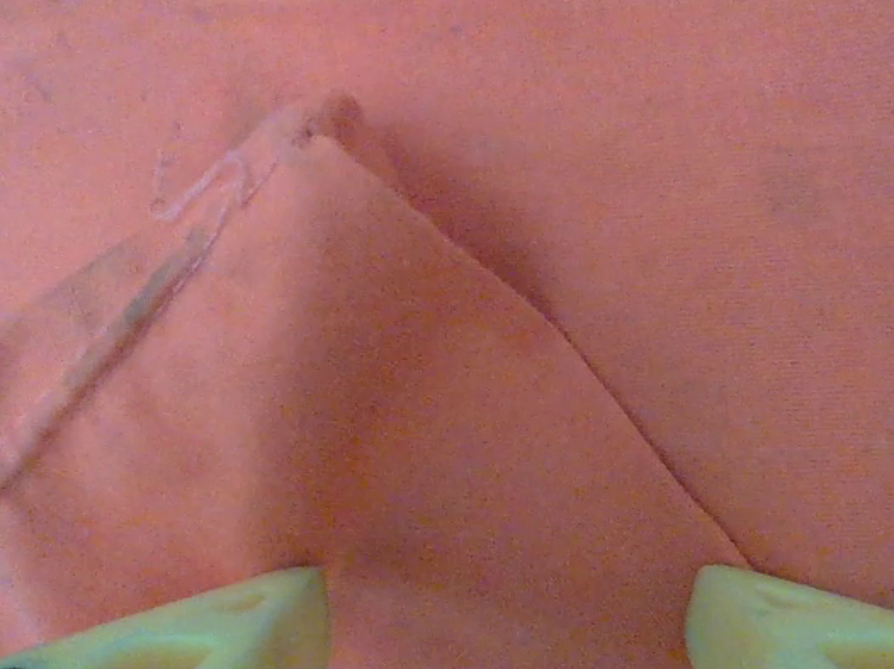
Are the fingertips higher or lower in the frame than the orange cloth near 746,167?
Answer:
lower
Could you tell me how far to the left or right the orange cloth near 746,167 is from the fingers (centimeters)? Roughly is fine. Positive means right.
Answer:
3
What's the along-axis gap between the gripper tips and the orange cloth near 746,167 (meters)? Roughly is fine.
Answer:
0.02
